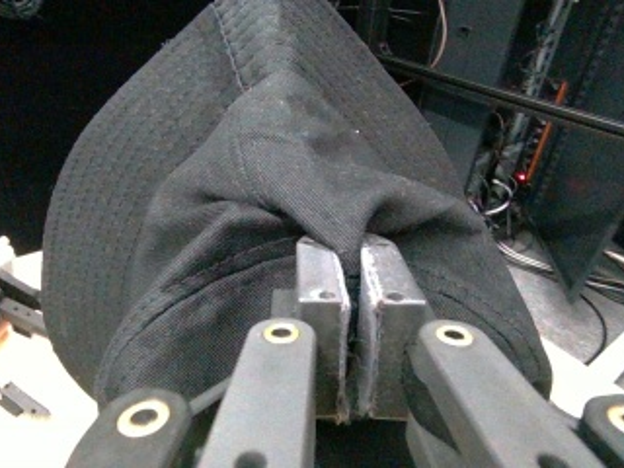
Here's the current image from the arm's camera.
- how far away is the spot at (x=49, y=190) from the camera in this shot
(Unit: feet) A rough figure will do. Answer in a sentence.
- That's 4 ft.
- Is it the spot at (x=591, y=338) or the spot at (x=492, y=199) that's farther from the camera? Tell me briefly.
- The spot at (x=492, y=199).
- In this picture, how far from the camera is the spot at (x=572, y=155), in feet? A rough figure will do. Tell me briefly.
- 5 ft or so.
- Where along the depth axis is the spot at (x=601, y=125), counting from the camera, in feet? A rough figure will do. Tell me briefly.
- 3 ft.
